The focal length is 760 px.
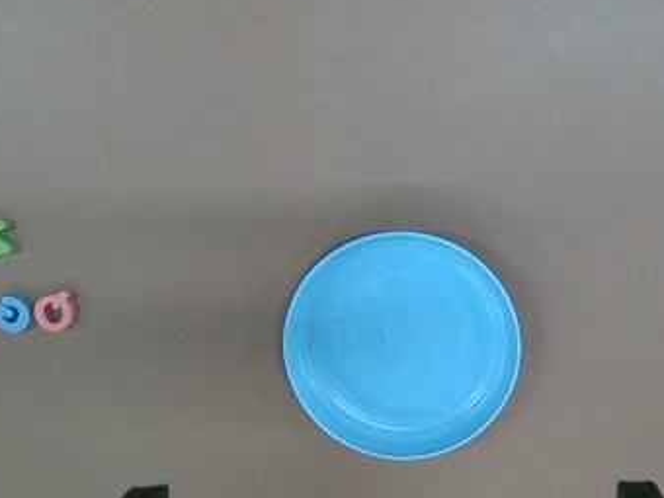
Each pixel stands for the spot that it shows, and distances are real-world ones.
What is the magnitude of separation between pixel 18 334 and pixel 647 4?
60.7 cm

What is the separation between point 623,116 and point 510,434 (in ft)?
0.952

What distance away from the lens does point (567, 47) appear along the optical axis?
0.584 m

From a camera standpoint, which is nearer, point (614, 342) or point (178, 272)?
point (614, 342)

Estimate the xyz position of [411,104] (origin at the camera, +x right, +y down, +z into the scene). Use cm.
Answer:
(6.5, -11.9, 61.5)

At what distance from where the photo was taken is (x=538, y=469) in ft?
2.145

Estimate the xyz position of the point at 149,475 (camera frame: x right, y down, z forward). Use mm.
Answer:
(-161, 204, 718)

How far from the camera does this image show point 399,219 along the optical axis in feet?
2.081

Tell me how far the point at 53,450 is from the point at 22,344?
3.97 inches

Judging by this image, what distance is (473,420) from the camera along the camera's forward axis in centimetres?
63.6

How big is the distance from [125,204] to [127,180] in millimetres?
20

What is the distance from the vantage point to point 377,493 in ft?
2.244

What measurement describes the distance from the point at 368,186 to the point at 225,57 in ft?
0.517

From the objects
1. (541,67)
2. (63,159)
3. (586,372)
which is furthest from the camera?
(63,159)

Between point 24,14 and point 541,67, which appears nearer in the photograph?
point 541,67

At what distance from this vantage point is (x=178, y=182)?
0.662 metres

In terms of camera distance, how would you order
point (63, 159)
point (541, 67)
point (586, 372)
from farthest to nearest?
point (63, 159) > point (586, 372) > point (541, 67)

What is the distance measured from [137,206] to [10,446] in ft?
0.841

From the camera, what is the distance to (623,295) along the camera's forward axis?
2.009 feet

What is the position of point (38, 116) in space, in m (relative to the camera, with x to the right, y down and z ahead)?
(-0.244, -0.113, 0.672)

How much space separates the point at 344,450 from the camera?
681 mm

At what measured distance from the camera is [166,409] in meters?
0.703

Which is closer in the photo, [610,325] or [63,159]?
[610,325]
